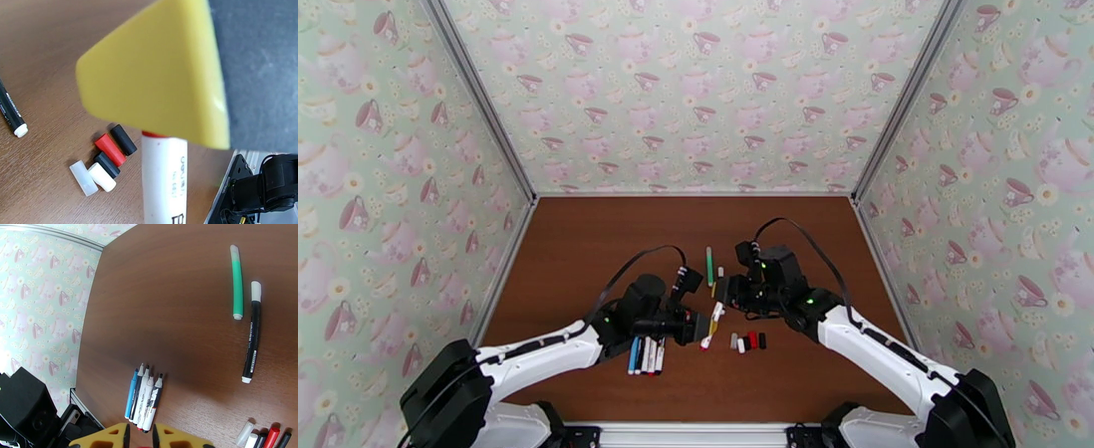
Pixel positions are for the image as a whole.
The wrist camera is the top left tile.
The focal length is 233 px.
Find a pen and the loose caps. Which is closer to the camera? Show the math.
Pen: pixel (165, 190), depth ~ 7.4 cm
Loose caps: pixel (107, 164), depth ~ 24.3 cm
Compare the depths: 7.4 < 24.3
Closer to the camera: pen
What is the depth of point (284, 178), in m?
0.316
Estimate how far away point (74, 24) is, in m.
0.284
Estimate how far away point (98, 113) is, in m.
0.057
